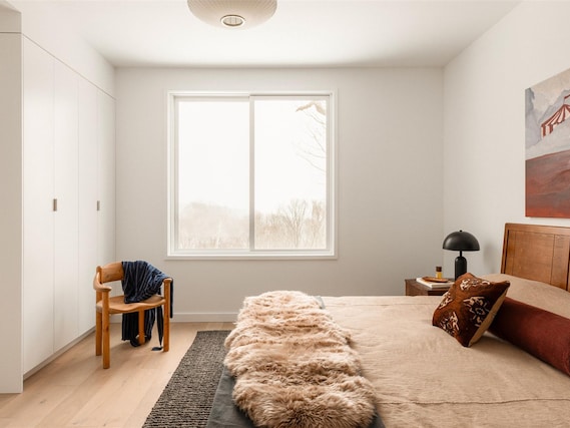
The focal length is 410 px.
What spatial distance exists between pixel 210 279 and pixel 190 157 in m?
1.35

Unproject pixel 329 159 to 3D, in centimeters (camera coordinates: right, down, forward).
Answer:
(48, -59, 452)

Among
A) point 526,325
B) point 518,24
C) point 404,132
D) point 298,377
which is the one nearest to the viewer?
point 298,377

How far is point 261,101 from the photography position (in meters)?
4.54

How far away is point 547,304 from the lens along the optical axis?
2.15 meters

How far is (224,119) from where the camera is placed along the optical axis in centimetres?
456

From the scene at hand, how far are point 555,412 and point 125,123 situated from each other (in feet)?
14.1

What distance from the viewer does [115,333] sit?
401 cm

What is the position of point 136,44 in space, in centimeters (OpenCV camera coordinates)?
(-136, -156, 377)

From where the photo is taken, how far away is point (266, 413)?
3.92 ft

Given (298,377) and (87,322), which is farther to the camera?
(87,322)

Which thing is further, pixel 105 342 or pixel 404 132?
pixel 404 132

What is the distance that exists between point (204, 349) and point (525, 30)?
3476 mm

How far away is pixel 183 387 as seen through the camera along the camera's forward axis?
273cm

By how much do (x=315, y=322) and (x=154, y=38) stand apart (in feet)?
9.64

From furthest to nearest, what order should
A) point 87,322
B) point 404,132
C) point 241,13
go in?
1. point 404,132
2. point 87,322
3. point 241,13

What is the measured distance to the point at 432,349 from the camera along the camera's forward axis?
1.85 meters

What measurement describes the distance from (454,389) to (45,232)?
287cm

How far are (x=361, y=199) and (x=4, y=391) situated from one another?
3.44 metres

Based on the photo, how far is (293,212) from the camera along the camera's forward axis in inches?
179

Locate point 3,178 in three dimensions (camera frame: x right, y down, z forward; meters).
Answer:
(-1.84, -0.23, 2.67)

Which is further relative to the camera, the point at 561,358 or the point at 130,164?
the point at 130,164

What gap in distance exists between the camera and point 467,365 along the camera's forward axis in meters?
1.67
